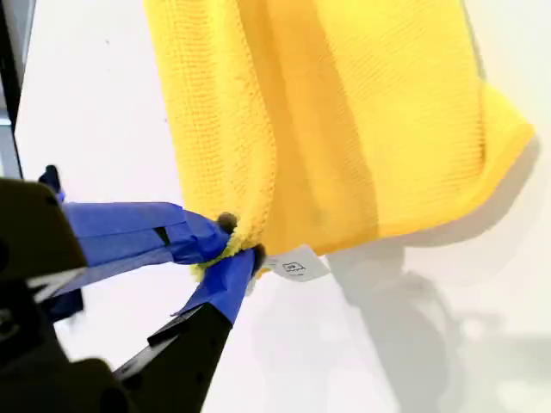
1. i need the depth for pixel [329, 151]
It's about 18.6 centimeters away.
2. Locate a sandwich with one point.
I don't see a sandwich.
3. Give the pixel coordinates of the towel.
[344, 113]
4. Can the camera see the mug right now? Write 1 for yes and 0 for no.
0
